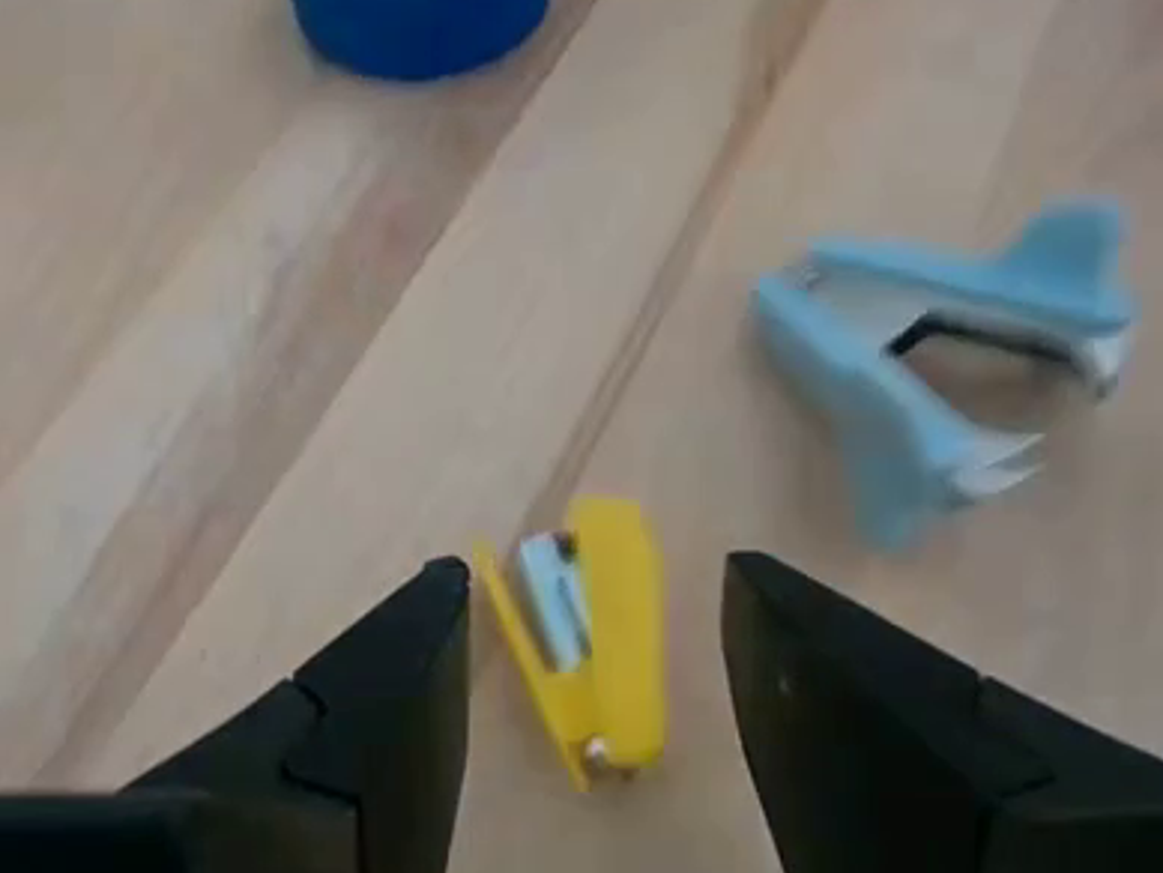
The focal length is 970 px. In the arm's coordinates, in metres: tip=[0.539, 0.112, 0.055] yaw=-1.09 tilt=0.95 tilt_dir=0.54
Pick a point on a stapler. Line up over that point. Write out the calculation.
Stapler: at (584, 629)
Spot straight below the gripper: (591, 674)
Offset right in the image ~ -0.001 m
Offset up in the image ~ 0.007 m
Image right, in the arm's axes = (cos(yaw), sin(yaw)) = (cos(-1.09), sin(-1.09)) = (0.462, -0.887)
Image up, in the arm's axes = (-sin(yaw), cos(yaw)) = (0.887, 0.462)
Move = offset right * image right + offset up * image up = -0.001 * (0.462, -0.887) + 0.007 * (0.887, 0.462) = (0.006, 0.004) m
New position = tip + move = (0.539, 0.112) + (0.006, 0.004) = (0.545, 0.116) m
Length of the move = sqrt(0.006**2 + 0.004**2) = 0.007 m
Already lined up (within 0.02 m)? 0.007 < 0.02, so yes
